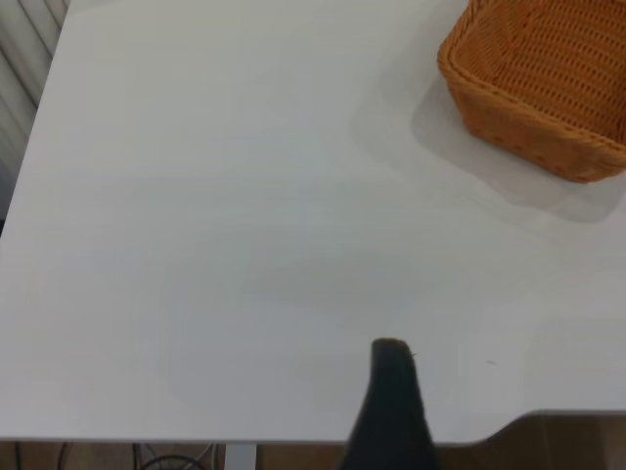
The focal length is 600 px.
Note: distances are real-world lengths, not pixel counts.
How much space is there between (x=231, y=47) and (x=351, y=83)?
5.31 inches

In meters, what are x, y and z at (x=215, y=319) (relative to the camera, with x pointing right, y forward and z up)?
(-0.087, 0.503, -0.065)

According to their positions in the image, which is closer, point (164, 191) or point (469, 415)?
point (469, 415)

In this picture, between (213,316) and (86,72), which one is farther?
(86,72)

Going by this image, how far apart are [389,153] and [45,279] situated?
1.081ft

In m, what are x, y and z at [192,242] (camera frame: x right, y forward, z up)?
(-0.114, 0.535, 0.000)

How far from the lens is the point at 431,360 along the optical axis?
0.484 meters

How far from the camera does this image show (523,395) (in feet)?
1.545

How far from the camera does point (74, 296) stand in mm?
515

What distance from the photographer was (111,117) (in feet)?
1.960

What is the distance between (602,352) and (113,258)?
0.416m

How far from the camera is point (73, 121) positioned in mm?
595

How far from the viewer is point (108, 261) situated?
529 mm

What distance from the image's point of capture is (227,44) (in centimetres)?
63.6

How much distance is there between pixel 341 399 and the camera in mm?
472

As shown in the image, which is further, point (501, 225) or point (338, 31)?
point (338, 31)

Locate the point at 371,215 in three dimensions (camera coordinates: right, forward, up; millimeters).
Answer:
(47, 543, 24)

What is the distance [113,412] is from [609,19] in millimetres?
587

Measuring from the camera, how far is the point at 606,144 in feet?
1.414

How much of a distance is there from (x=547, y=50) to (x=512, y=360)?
0.308m

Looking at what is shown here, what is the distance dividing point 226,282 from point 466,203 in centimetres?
22.7
